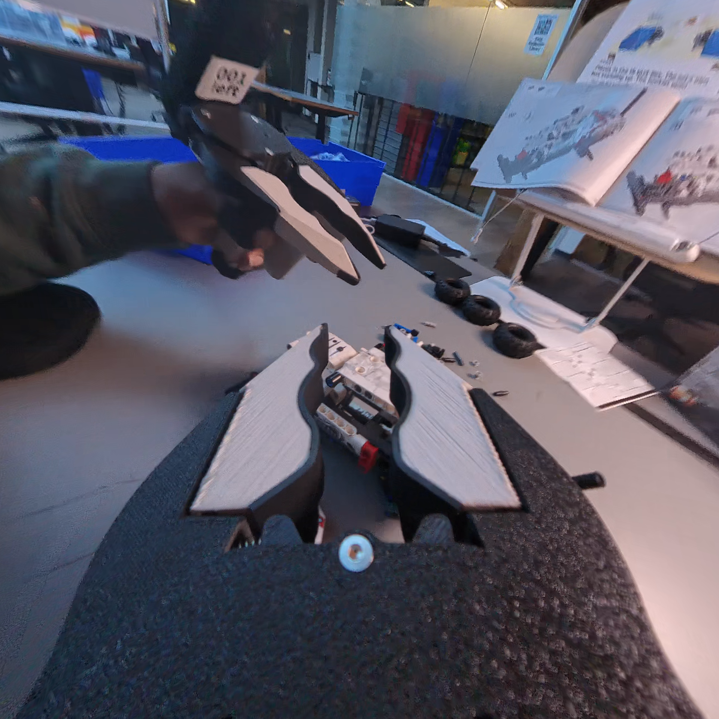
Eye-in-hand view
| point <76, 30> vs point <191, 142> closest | Point <191, 142>. |
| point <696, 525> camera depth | 0.26 metres. |
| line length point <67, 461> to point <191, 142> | 0.22 metres. |
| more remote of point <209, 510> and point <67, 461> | Point <67, 461>. |
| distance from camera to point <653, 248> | 0.33 metres. |
